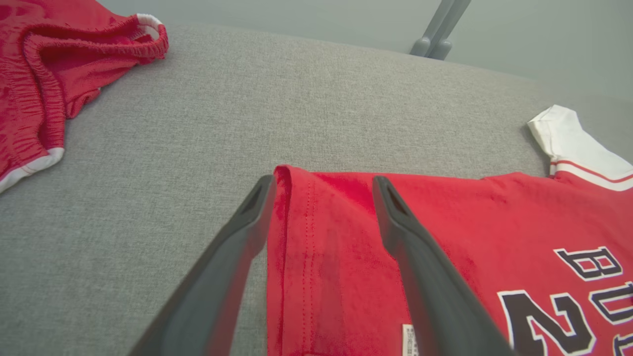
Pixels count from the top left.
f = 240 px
If I drew a straight line from the garment seen at (445,237) to the point at (535,118), how long would it be?
Answer:
around 22.6 centimetres
How far from the camera would you say the point at (356,219) is?
Answer:
around 16.6 centimetres
Please identify which of the point at (495,78) and the point at (138,326) is nearest the camera.
Answer:
the point at (138,326)
